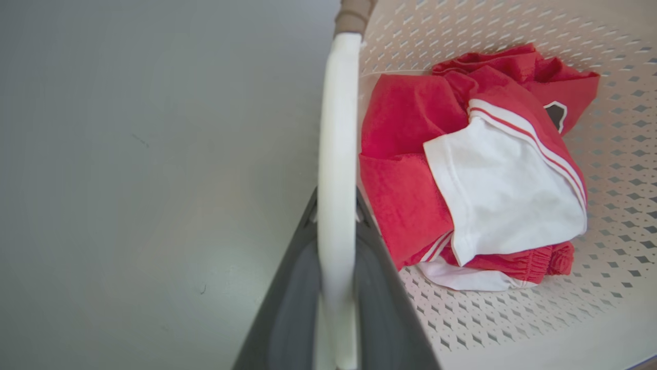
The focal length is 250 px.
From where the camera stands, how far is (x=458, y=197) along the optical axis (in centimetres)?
16.2

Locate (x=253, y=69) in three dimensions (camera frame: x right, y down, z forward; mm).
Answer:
(-60, -87, 203)

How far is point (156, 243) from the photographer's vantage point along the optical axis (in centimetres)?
20.2

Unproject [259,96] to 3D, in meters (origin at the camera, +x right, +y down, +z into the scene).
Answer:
(-0.056, -0.065, 0.207)

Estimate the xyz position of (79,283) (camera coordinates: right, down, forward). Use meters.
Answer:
(-0.201, 0.088, 0.192)

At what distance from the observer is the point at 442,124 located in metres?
0.163

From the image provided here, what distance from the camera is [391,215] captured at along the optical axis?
157 mm

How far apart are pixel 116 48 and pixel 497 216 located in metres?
0.301

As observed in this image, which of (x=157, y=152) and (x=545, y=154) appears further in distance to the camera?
(x=157, y=152)

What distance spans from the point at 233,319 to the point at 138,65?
8.98 inches

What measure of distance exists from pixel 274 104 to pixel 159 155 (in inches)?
3.92

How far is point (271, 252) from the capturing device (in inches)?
8.88

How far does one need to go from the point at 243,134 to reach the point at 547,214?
23.6 cm

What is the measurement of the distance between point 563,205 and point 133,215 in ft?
1.058

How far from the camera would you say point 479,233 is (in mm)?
172

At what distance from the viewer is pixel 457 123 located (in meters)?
0.161

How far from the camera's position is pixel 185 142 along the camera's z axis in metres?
0.199

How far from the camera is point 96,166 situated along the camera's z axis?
18.6 cm

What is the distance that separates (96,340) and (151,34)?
257 mm

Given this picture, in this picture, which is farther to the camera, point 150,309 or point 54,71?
point 150,309

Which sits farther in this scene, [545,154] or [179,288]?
[179,288]
